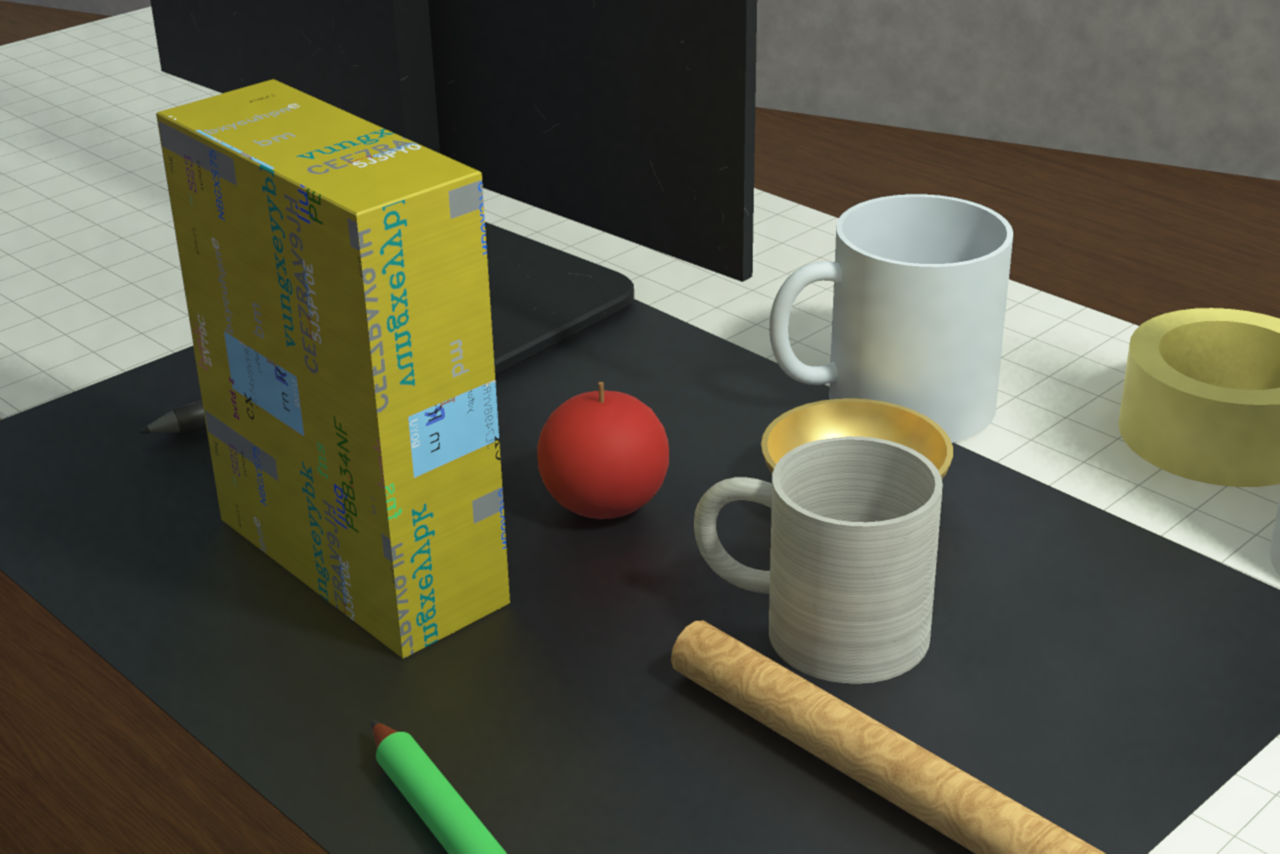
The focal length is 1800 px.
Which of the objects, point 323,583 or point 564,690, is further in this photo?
point 323,583

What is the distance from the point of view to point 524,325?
3.461 ft

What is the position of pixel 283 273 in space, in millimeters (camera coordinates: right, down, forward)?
(-149, -64, 753)

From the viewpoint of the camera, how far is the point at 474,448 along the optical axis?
780 millimetres

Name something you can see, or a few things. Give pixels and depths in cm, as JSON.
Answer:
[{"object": "monitor", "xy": [529, 119], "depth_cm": 98.4}]

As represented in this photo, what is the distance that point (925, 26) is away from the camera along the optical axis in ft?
10.478

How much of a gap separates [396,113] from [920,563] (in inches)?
17.03

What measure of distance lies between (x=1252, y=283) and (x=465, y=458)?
2.201 m

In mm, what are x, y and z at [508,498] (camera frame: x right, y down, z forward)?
(-67, 36, 912)

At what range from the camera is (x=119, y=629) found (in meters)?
0.822

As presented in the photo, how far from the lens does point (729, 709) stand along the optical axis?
766 millimetres

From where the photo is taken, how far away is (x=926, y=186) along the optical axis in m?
3.065

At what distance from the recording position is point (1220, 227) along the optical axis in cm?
290.1

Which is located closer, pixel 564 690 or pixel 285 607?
pixel 564 690

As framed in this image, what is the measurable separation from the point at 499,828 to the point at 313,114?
316mm

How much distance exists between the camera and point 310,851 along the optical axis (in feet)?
5.617

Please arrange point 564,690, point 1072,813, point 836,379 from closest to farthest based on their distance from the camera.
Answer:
point 1072,813
point 564,690
point 836,379

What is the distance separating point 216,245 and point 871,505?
0.314 metres
